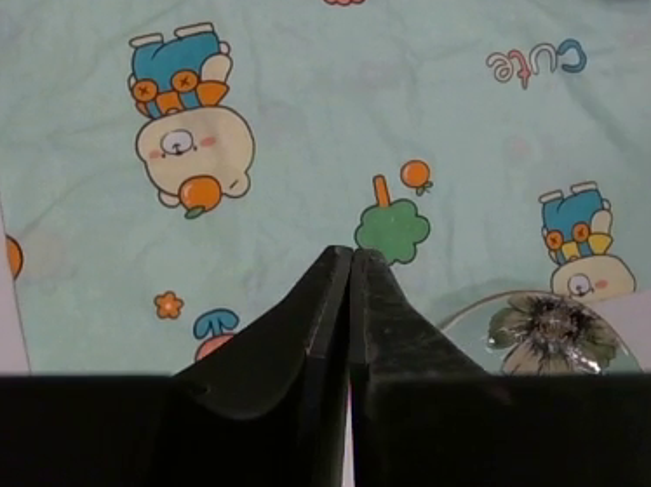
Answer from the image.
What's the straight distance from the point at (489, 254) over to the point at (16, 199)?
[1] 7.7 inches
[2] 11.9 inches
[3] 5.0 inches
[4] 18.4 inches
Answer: [2]
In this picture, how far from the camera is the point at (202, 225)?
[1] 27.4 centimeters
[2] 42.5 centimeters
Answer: [2]
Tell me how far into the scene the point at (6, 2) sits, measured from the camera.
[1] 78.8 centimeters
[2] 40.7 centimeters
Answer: [2]
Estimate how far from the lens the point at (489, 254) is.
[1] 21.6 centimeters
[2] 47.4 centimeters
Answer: [2]
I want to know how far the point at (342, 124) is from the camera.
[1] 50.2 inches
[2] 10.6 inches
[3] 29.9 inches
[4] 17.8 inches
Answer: [4]
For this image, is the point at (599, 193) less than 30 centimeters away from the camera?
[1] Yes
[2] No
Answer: [2]
